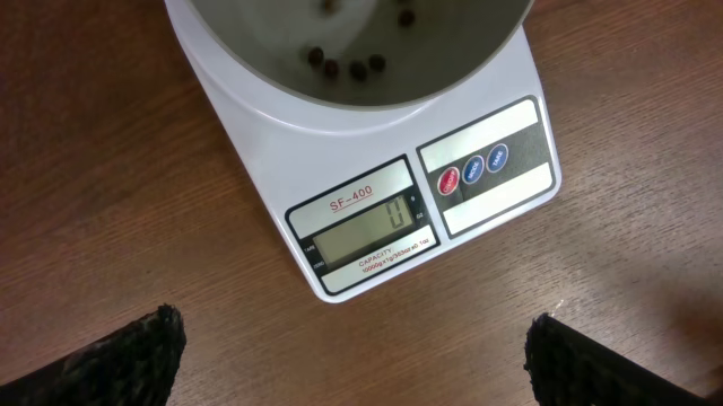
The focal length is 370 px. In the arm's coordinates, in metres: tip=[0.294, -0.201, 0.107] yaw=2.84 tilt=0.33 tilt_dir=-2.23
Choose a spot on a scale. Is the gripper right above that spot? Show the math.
Scale: pixel (373, 214)
Going straight down, the gripper lands at: (338, 241)
Gap right in the picture ≈ 0.018 m
Gap up in the picture ≈ 0.014 m
Picture right, in the arm's axes = (cos(yaw), sin(yaw)) = (cos(2.84), sin(2.84)) = (-0.955, 0.297)
Picture up, in the arm's axes = (-sin(yaw), cos(yaw)) = (-0.297, -0.955)
Move = gap right * picture right + gap up * picture up = 0.018 * (-0.955, 0.297) + 0.014 * (-0.297, -0.955) = (-0.021, -0.008) m
Target = tip + move = (0.294, -0.201) + (-0.021, -0.008) = (0.273, -0.209) m
Distance to move = sqrt((-0.021)^2 + (-0.008)^2) = 0.022 m
Lined up (within 0.02 m)? 0.022 >= 0.02, so no
